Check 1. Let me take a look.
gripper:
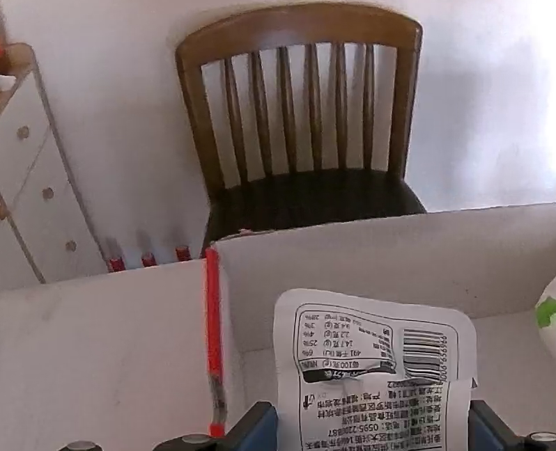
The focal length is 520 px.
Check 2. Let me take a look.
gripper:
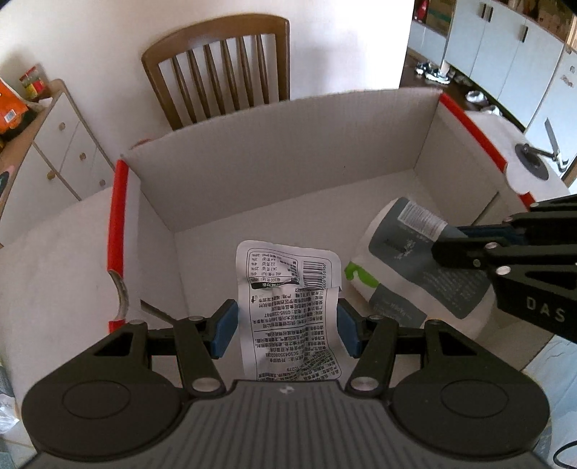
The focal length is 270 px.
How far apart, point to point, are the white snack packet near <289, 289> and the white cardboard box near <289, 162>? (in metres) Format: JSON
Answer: {"answer_m": 0.111}
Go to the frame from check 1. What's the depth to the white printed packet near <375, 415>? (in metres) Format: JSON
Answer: {"answer_m": 0.141}
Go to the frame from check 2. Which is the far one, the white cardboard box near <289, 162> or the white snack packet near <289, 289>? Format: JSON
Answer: {"answer": "white cardboard box"}
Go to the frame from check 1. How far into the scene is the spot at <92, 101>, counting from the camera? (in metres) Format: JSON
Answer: {"answer_m": 0.920}
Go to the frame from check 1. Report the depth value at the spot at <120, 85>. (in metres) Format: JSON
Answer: {"answer_m": 0.908}
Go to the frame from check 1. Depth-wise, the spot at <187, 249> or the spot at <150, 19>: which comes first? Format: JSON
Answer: {"answer": "spot at <150, 19>"}
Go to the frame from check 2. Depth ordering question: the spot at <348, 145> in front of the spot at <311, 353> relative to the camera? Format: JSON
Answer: {"answer": false}
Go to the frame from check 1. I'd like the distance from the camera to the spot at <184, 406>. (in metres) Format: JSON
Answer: {"answer_m": 0.354}
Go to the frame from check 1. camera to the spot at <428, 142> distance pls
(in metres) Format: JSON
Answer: {"answer_m": 0.999}
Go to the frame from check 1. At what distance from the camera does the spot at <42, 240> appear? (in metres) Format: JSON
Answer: {"answer_m": 0.787}
